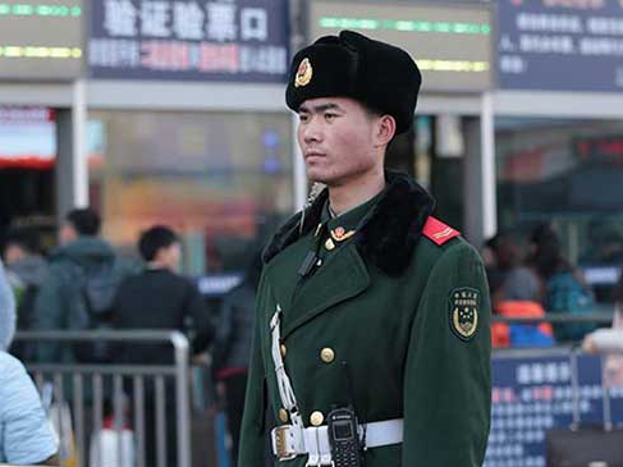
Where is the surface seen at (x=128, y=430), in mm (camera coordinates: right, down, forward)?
(-936, 1008, 16549)

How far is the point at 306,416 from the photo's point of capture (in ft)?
20.0

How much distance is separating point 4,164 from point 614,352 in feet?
21.4

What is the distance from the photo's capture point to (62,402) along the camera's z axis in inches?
668

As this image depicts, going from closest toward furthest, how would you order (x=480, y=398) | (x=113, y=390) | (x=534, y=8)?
(x=480, y=398) → (x=113, y=390) → (x=534, y=8)

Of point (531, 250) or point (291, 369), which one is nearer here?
point (291, 369)

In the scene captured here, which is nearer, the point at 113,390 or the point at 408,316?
the point at 408,316

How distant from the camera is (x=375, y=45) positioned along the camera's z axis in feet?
20.6

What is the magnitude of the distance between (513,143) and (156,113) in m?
3.29

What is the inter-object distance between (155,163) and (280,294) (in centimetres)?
1497

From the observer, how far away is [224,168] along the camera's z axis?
21742 mm

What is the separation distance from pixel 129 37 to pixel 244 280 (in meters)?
4.26

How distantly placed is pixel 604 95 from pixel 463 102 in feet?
4.95

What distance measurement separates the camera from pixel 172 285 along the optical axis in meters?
17.2

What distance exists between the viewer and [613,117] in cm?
2401

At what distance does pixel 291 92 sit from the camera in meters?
6.27

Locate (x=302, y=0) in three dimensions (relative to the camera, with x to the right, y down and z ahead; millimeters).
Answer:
(-60, -1565, 21683)

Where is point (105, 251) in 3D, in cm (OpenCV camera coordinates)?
(-113, 10, 1771)

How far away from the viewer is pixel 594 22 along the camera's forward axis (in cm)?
2376

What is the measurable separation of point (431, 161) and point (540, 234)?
2848 mm

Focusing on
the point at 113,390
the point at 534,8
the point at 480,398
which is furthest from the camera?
the point at 534,8

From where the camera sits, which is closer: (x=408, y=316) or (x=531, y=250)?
(x=408, y=316)

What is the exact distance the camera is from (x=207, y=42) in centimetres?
2122
